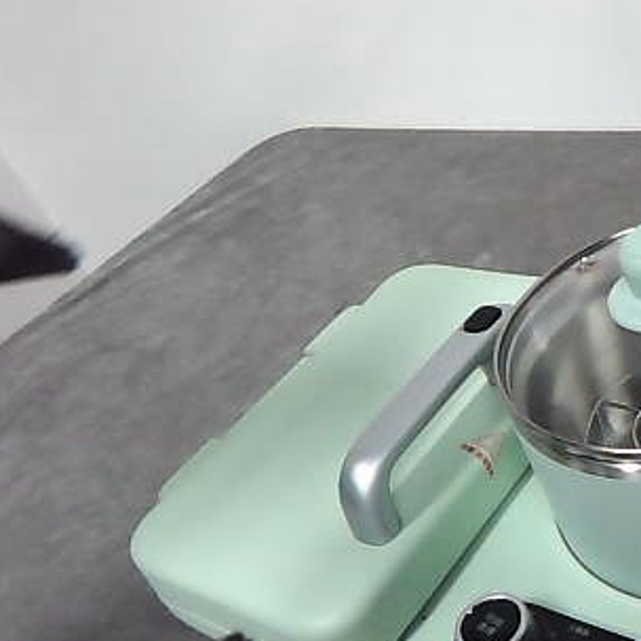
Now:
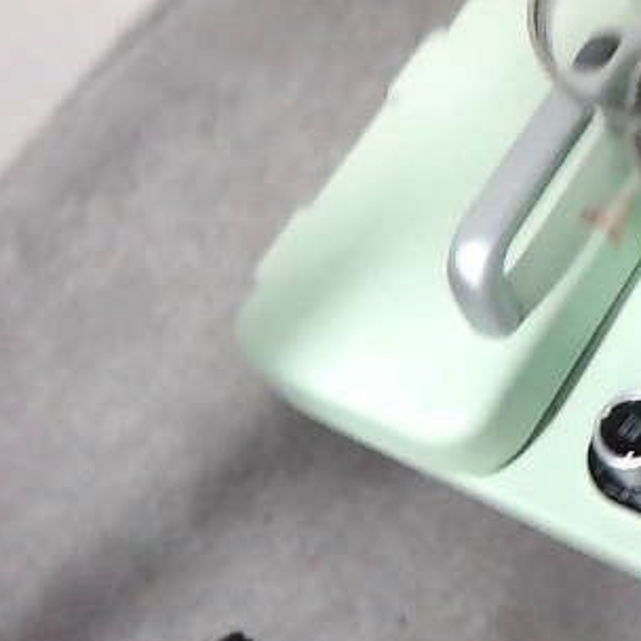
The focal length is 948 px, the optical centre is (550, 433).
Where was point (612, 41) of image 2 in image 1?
[495, 309]
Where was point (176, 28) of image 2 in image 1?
[116, 298]
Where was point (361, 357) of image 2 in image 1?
[248, 561]
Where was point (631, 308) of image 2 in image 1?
[498, 530]
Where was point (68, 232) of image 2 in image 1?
out of view
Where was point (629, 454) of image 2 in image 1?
out of view
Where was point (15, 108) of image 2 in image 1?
out of view
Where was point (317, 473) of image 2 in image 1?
out of view
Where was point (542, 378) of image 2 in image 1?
[413, 584]
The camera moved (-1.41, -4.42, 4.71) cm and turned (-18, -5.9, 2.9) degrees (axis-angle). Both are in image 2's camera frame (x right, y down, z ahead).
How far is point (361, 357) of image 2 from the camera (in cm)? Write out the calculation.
In image 1: (248, 561)
Lens distortion: small
With the camera's turn undone = (248, 561) rotated by (18, 5.9, -2.9) degrees = (351, 273)
Shift in y = 273 - 357 = -84 px
Pixels from centre = 273 - 433 = -160 px
Depth = (focal length × move down - pixels from centre × move ahead) / shift = (948 × (-4.42) - (-160) × 4.71) / (-84) = (-4190.16 - (-753.6)) / (-84) = -3436.56 / (-84) = 40.9 cm
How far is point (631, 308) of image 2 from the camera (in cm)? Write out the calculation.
In image 1: (498, 530)
Lens distortion: small
With the camera's turn undone = (498, 530) rotated by (18, 5.9, -2.9) degrees = (594, 229)
Shift in y = 229 - 308 = -79 px
Pixels from centre = 229 - 433 = -204 px
Depth = (focal length × move down - pixels from centre × move ahead) / shift = (948 × (-4.42) - (-204) × 4.71) / (-79) = (-4190.16 - (-960.84)) / (-79) = -3229.32 / (-79) = 40.9 cm
